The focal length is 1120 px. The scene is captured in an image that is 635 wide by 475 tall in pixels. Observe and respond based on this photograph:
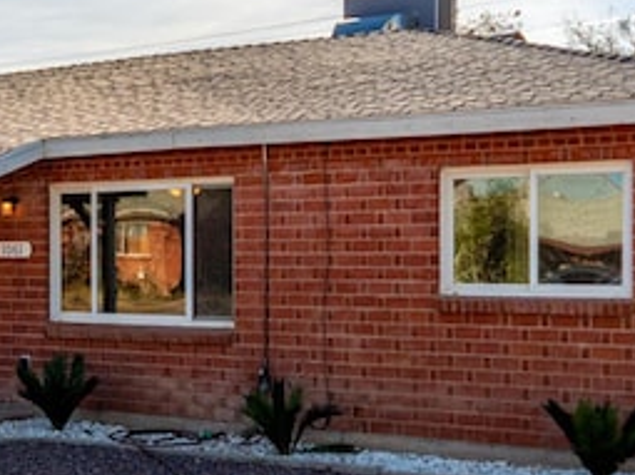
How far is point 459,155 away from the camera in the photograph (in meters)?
9.30

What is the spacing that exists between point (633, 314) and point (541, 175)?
1294mm

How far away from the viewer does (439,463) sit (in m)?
9.02

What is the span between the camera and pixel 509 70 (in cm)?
1044

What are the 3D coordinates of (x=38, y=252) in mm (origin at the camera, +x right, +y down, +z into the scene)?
(-2855, 152, 11208)

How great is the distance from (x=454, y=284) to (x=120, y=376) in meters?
3.46

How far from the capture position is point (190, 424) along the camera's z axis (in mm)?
10372

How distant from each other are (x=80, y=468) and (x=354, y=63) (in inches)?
222

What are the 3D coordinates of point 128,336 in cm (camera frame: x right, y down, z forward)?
(-184, 97, 1071)

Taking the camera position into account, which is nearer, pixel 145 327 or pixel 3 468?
pixel 3 468

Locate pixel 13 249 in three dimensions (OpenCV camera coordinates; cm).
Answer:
(-314, 13, 1130)

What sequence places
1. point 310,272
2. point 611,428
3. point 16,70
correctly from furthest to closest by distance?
point 16,70 > point 310,272 > point 611,428

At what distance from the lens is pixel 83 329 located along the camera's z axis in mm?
10987

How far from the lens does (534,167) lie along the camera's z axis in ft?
29.7

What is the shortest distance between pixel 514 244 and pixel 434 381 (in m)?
1.31

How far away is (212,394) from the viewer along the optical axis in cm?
1029

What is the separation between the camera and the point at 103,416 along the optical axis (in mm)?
10795

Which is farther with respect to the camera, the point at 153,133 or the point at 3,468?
the point at 153,133

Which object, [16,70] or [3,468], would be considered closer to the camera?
[3,468]

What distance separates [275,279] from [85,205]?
2326 mm

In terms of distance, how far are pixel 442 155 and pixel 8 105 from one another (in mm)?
6599

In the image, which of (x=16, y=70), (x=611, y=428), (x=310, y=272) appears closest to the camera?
(x=611, y=428)

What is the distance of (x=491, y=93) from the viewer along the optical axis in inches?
373
